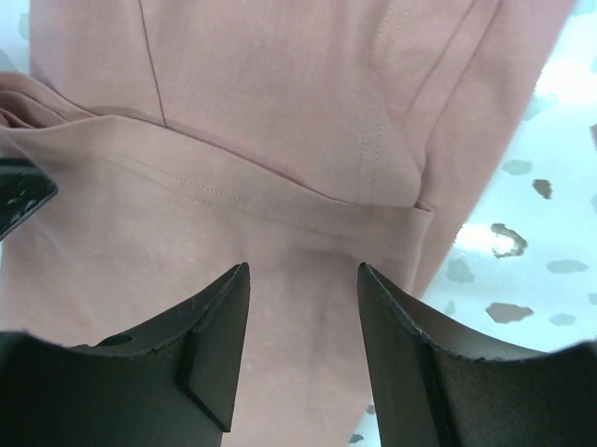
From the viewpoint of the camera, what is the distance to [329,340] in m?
0.188

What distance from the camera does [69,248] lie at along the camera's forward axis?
19.6cm

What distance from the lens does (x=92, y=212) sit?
0.188m

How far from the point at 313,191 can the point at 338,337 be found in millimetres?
77

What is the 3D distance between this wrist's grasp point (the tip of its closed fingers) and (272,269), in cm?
3.6

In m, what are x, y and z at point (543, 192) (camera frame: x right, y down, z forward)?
(0.104, -0.016, 0.160)

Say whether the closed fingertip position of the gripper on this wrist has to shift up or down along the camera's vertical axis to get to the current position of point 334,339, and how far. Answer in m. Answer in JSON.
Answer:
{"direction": "down", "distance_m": 0.038}

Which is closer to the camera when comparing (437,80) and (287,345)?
(437,80)

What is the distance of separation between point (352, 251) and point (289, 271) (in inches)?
1.28

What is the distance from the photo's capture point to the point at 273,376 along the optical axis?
0.199 metres

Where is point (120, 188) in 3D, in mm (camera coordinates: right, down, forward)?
(-92, -20, 182)

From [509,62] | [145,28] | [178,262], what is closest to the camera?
[509,62]

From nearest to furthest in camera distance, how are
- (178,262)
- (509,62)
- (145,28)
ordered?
(509,62), (145,28), (178,262)

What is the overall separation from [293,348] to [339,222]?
7.4cm

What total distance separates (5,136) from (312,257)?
0.152 metres

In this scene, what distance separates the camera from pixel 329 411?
7.96 inches

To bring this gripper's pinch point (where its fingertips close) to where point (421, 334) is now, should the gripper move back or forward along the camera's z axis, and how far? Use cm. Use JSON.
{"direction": "back", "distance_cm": 7.1}

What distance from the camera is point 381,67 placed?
14.3cm

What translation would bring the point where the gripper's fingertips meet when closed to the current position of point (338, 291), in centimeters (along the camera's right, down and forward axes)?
(1.7, 1.3, 3.3)

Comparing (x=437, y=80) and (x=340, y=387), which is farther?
(x=340, y=387)

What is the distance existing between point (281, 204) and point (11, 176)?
0.356 feet

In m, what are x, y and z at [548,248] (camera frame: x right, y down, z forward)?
(0.112, 0.009, 0.167)

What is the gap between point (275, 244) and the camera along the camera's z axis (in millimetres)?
178

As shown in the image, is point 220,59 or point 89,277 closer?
point 220,59

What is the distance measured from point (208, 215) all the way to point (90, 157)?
0.209 ft

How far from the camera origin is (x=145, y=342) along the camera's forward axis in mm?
71

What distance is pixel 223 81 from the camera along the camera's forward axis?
159mm
